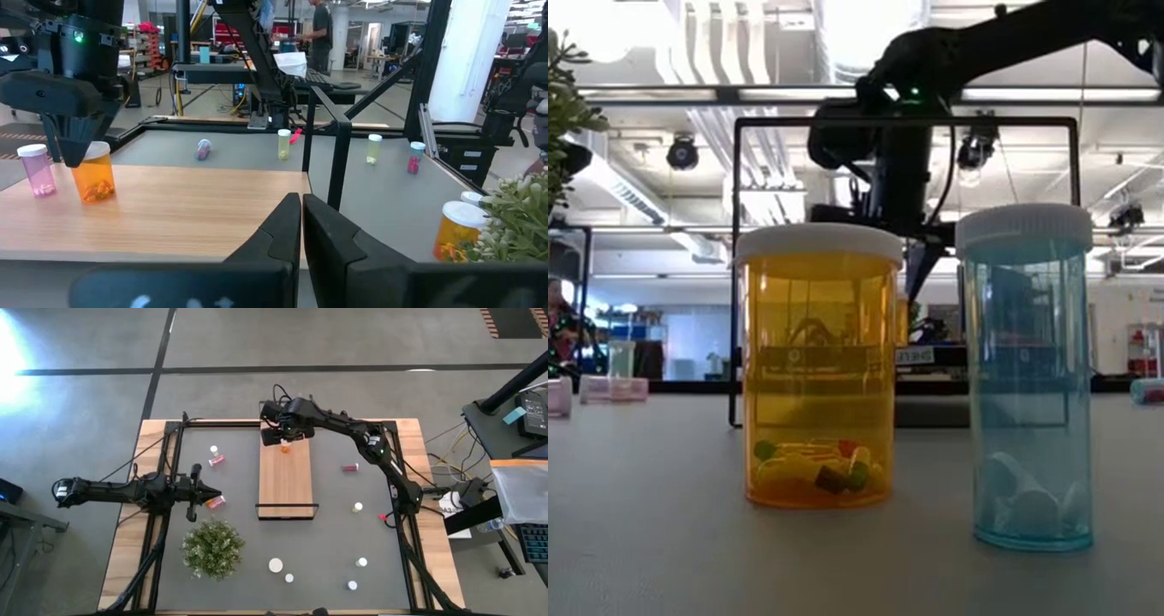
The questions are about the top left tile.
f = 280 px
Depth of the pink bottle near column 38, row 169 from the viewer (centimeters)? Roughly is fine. About 35 cm.
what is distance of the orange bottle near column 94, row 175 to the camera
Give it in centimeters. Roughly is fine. About 34 cm.
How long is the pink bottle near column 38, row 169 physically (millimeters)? About 66 mm.
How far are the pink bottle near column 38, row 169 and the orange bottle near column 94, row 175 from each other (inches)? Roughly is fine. About 3 in.
